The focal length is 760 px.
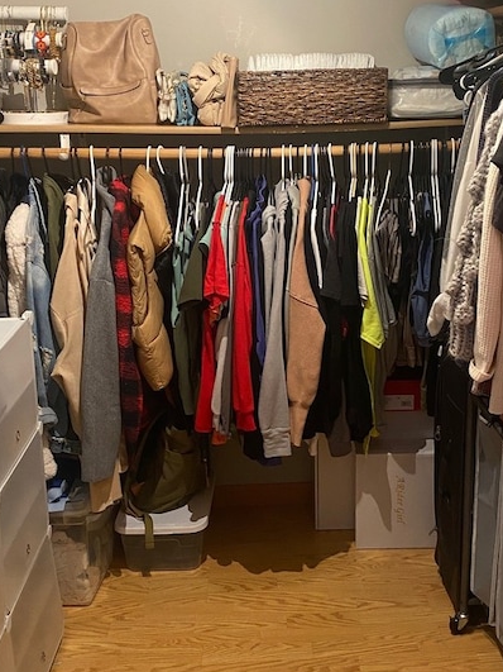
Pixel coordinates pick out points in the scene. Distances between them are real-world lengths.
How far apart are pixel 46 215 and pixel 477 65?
4.62ft

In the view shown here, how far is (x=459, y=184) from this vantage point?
2.03 m

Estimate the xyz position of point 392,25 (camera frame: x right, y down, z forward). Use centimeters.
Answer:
(50, -111, 265)

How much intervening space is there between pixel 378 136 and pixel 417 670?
1738 millimetres

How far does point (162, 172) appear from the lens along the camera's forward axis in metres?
2.55

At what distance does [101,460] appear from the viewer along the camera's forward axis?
96.0 inches

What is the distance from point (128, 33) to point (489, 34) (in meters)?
1.17

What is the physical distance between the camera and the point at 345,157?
8.62 ft

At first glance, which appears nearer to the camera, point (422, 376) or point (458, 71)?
point (458, 71)

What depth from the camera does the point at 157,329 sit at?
2.43 metres

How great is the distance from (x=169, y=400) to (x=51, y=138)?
1.00 m

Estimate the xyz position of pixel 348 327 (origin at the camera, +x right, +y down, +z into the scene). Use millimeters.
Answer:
(311, -29, 2434)

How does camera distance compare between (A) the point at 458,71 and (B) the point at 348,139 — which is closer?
(A) the point at 458,71

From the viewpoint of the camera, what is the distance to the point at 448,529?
8.05ft

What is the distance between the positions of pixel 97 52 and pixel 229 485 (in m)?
1.71

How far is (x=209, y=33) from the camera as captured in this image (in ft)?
8.70

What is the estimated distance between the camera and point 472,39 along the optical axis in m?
2.41

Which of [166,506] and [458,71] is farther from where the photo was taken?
[166,506]

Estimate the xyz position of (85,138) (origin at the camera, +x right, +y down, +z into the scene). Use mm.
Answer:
(-564, -671, 2584)

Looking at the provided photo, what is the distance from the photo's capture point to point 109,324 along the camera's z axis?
2.40 m

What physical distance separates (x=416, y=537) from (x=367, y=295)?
101 cm
